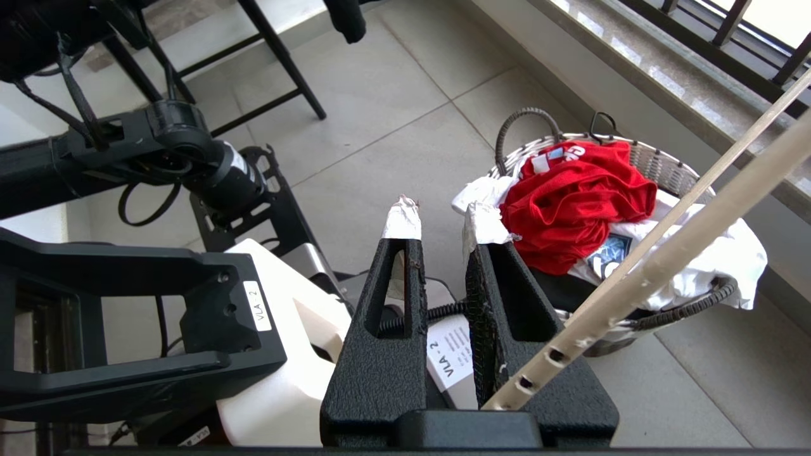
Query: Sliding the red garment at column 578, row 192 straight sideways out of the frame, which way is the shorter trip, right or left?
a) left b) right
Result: b
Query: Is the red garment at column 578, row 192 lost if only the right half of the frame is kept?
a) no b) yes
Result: a
